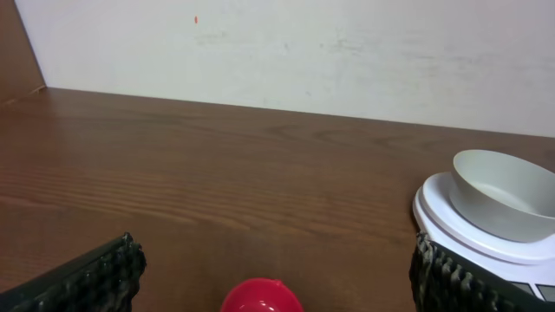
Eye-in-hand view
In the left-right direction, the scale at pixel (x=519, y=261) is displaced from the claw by 23.3 cm right.
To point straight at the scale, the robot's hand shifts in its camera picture down.
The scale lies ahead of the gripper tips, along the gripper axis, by 12.8 cm.
